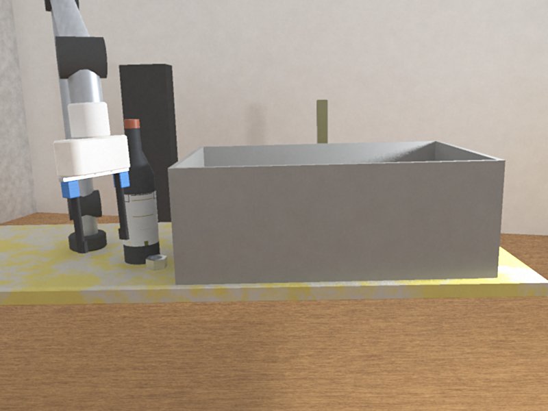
What is the depth value of point (422,305)? -> 2.56 m
At what distance from the camera does the bottle located at (140,201) appear? -> 1.09 m
depth of point (420,154) -> 1.33 m
What is the depth value of the nut located at (156,262)? -> 1.08 m
What's the camera-distance offset of point (520,301) beyond point (27,359)? -> 0.45 m
please estimate depth for point (183,406) -> 1.78 m
